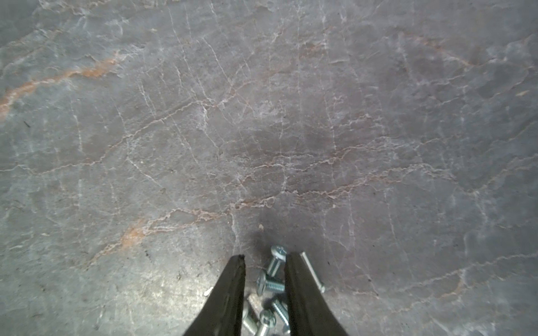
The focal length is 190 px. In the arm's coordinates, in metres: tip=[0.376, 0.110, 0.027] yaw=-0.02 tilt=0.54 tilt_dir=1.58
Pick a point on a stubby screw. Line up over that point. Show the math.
Stubby screw: at (277, 250)
Going straight down, the gripper lands at: (266, 256)
Gap right in the image: about 0.006 m
Gap up in the image: about 0.003 m
Image right, in the arm's axes = (cos(yaw), sin(yaw)) = (cos(-0.02), sin(-0.02)) = (1.000, -0.020)
Image up, in the arm's axes = (-sin(yaw), cos(yaw)) = (0.020, 1.000)
Move = gap right * image right + gap up * image up = 0.006 * (1.000, -0.020) + 0.003 * (0.020, 1.000) = (0.006, 0.003) m
Goal = tip + move = (0.376, 0.110) + (0.006, 0.003) = (0.382, 0.113) m
Length of the move = sqrt(0.006^2 + 0.003^2) = 0.007 m
Already lined up (within 0.02 m)? 0.007 < 0.02, so yes
